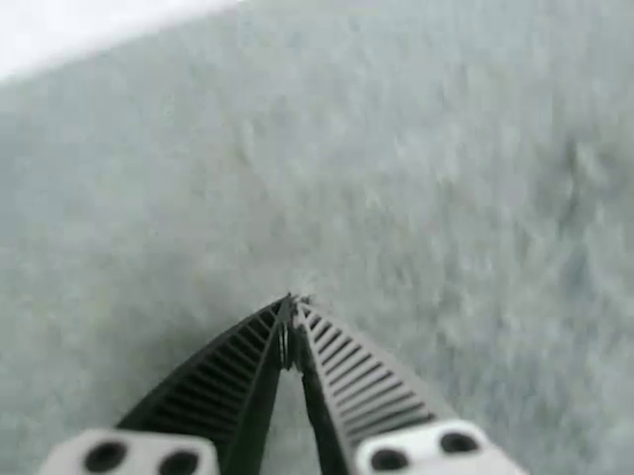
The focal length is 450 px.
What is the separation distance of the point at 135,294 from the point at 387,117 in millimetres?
188

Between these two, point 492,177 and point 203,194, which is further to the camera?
point 203,194

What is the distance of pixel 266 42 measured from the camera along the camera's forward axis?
1.216 feet

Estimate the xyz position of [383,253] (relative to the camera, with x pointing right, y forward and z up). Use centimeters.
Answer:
(3.4, 22.8, -0.8)

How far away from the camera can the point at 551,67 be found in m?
0.27

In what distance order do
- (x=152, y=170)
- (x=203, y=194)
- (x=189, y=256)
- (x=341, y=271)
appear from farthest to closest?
(x=152, y=170), (x=203, y=194), (x=189, y=256), (x=341, y=271)

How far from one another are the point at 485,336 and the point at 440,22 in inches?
9.23

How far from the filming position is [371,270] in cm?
22.5

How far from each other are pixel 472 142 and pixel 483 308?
0.331 feet

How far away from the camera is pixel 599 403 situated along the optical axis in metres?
0.17

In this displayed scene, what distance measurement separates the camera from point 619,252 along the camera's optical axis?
0.19m

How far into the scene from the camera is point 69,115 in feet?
1.31

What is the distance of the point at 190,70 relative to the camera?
38.0cm

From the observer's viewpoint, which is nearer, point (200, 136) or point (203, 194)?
point (203, 194)

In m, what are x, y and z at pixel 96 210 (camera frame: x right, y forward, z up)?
(-0.156, 0.318, 0.020)

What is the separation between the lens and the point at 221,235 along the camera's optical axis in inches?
10.61

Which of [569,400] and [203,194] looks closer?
[569,400]

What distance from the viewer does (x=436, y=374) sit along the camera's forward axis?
0.19m

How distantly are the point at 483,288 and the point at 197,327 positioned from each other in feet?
0.48

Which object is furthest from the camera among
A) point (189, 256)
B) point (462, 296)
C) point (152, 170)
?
point (152, 170)

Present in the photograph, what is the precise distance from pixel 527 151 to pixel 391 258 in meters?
0.09

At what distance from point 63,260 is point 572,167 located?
1.016ft

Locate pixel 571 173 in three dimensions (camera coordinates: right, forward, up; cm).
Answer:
(12.5, 22.2, 3.2)
